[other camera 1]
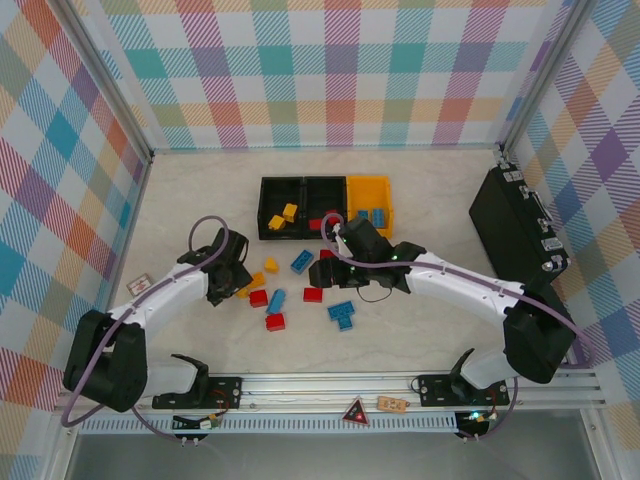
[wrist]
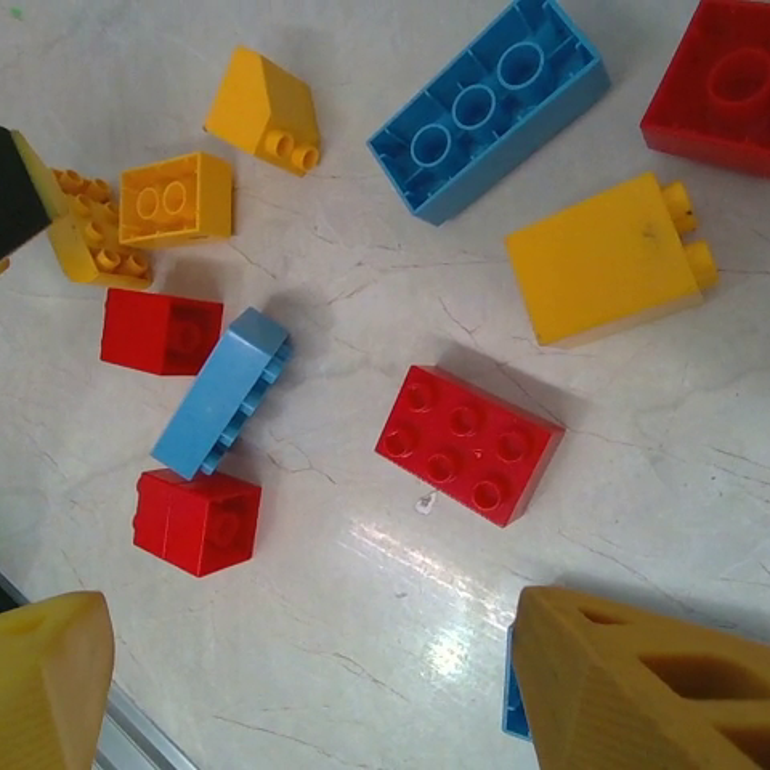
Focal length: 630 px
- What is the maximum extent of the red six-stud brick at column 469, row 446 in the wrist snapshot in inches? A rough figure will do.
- 2 inches.
